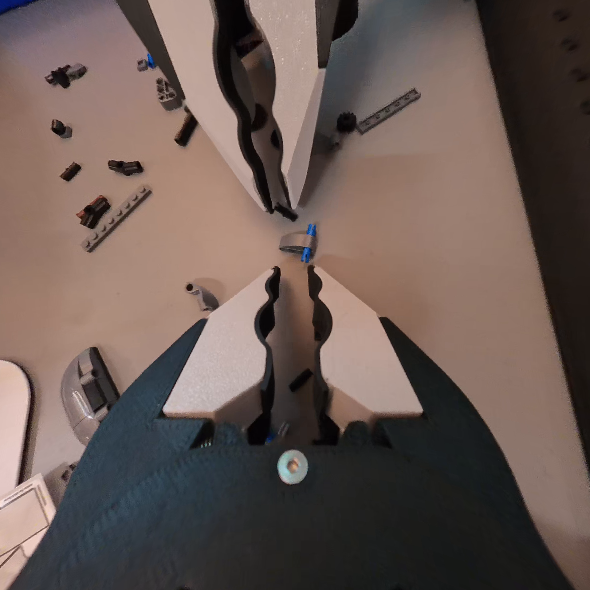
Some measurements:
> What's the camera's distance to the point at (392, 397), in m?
0.066m
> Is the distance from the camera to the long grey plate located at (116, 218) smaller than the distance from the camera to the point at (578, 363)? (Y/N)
N
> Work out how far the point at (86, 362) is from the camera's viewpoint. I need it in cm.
15.9cm
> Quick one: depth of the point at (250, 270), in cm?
16.7cm
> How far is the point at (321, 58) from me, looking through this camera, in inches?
3.9in
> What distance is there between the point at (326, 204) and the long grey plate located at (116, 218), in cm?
15.4cm
